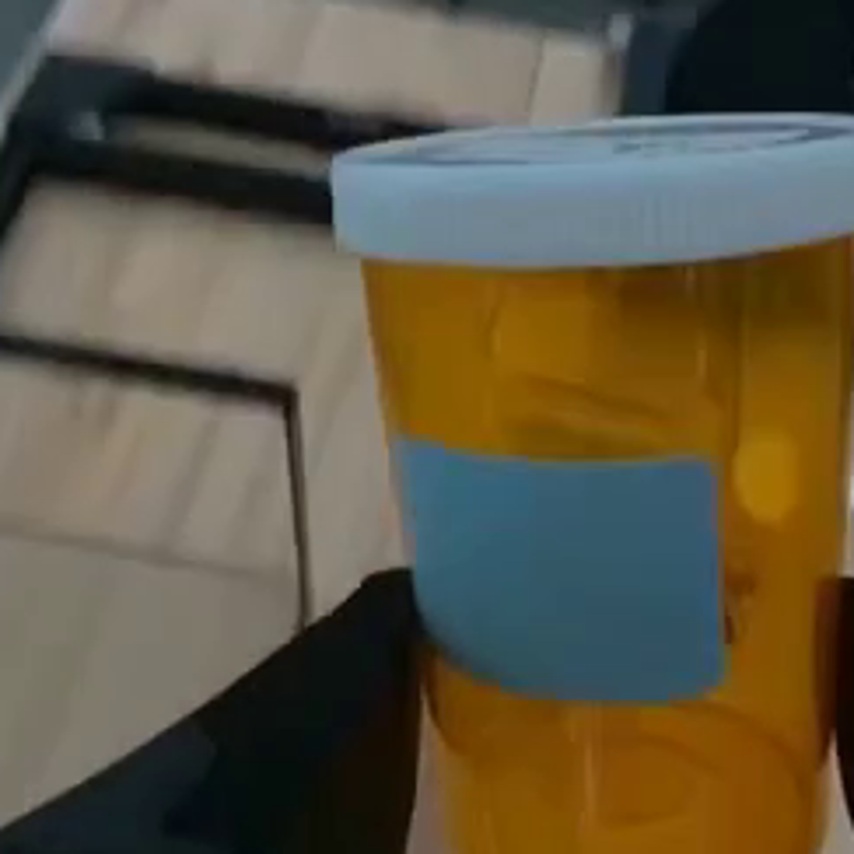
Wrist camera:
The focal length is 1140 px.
Q1. Give me the range from the camera to the grey-blue label.
A1. 9 cm.

Q2. Does the grey-blue label surpass 1 cm in width?
A2. Yes.

Q3. For this image, determine the depth of the white cap near 680,187.
A3. 7 cm.

